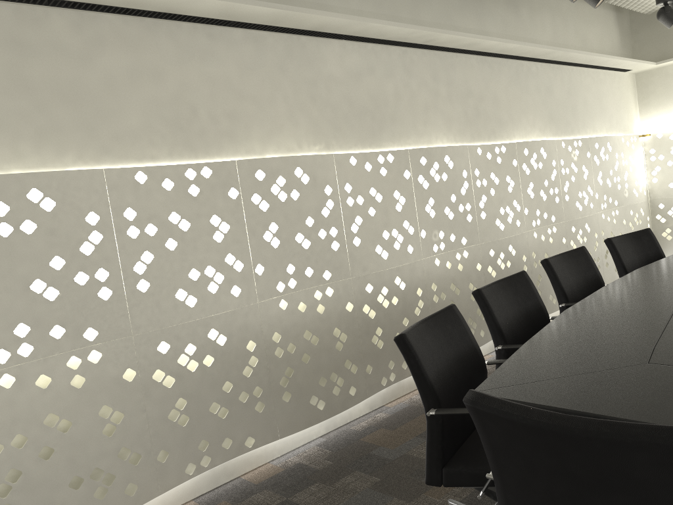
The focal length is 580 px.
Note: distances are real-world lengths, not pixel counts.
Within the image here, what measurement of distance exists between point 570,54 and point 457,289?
6.90 feet

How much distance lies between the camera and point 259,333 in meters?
2.66

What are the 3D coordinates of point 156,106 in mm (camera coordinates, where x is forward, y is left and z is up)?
(2433, 753, 610)

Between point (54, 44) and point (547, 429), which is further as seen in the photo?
point (54, 44)

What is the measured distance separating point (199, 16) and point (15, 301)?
1.37m

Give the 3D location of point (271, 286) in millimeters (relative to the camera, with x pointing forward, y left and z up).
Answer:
(2726, 306, -158)

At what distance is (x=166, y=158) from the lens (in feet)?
8.06

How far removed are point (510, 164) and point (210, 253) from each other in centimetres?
251

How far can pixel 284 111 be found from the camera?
2883mm

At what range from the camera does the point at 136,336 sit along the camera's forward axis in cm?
228

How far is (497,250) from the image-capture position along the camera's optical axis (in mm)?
3957

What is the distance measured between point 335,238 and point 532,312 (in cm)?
106

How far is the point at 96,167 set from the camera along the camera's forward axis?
226 cm

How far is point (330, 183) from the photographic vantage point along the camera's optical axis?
2.98m

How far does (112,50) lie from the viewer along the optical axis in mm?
2318

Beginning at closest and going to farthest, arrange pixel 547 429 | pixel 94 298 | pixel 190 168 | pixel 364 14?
pixel 547 429, pixel 94 298, pixel 190 168, pixel 364 14

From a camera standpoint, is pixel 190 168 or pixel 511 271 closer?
pixel 190 168

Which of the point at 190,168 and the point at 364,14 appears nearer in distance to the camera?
the point at 190,168

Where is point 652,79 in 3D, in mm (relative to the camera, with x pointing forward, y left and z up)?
(5758, -3126, 1704)

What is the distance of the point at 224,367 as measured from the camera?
8.30 feet

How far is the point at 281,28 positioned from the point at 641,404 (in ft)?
7.58

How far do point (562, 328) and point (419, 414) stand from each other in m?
1.38

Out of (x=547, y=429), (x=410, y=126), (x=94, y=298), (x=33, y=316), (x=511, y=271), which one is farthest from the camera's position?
(x=511, y=271)
